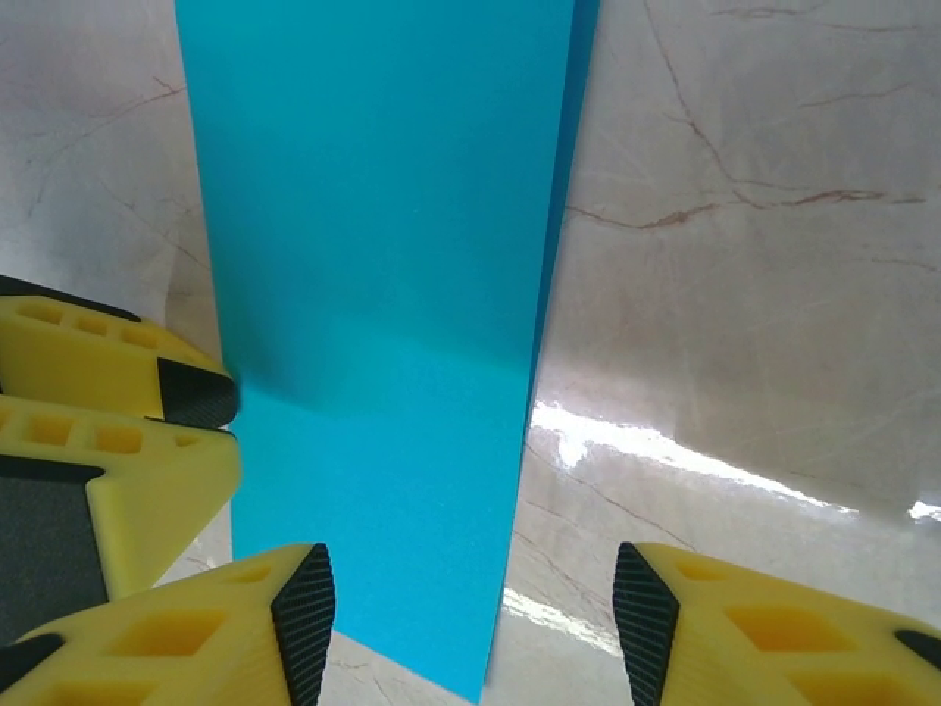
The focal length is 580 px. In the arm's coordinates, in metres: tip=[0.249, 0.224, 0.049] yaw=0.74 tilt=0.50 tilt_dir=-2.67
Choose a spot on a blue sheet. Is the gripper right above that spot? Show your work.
Blue sheet: at (377, 138)
Spot straight below the gripper: (556, 461)
Gap right in the image ~ -0.041 m
Gap up in the image ~ 0.067 m
Image right, in the arm's axes = (cos(yaw), sin(yaw)) = (cos(0.74), sin(0.74)) = (0.738, 0.674)
Image up, in the arm's axes = (-sin(yaw), cos(yaw)) = (-0.674, 0.738)
Move = gap right * image right + gap up * image up = -0.041 * (0.738, 0.674) + 0.067 * (-0.674, 0.738) = (-0.075, 0.022) m
Goal = tip + move = (0.249, 0.224) + (-0.075, 0.022) = (0.174, 0.246) m
Distance to move = sqrt((-0.075)**2 + 0.022**2) = 0.078 m
Lined up (within 0.02 m)? 0.078 >= 0.02, so no
